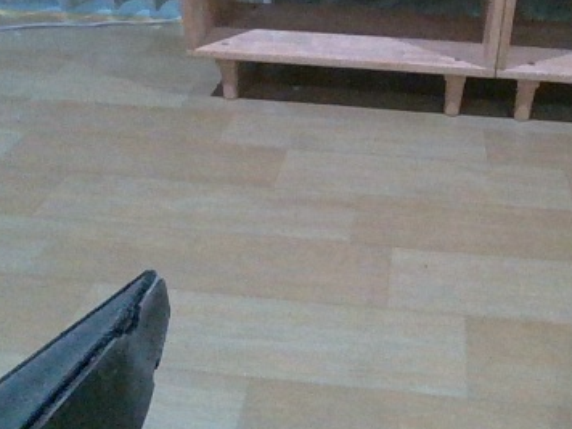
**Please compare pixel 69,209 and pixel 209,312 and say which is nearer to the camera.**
pixel 209,312

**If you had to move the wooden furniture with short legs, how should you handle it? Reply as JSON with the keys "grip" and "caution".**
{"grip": "hold it by its sturdy main frame", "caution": "lift rather than drag it, so the legs and floor aren't damaged"}

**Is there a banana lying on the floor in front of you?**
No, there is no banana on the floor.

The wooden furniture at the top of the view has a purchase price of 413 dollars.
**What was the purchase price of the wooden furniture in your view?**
The purchase price was 413 dollars.

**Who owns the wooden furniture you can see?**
I can't tell from the photo who owns it.

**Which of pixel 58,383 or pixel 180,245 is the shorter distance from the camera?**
pixel 58,383

